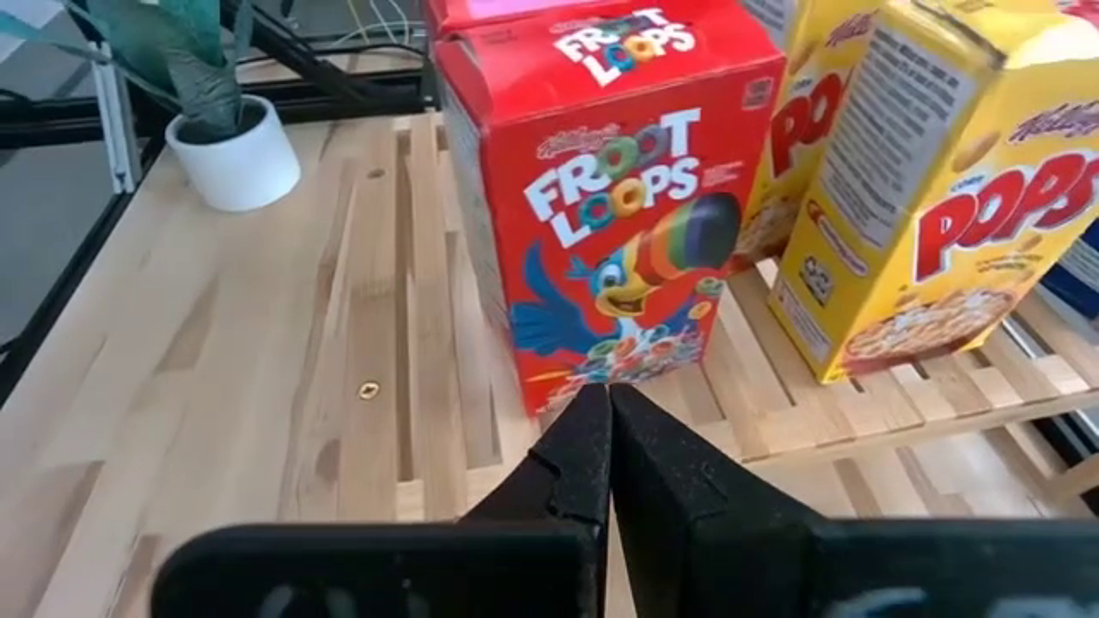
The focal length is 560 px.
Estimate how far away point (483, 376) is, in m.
0.214
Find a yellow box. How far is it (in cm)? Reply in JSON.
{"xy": [948, 208], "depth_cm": 14.8}
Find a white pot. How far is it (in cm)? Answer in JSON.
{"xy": [242, 169], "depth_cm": 52.2}
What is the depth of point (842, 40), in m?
0.168
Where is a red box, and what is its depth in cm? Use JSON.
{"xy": [608, 114], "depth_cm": 12.0}
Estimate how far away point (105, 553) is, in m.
0.336
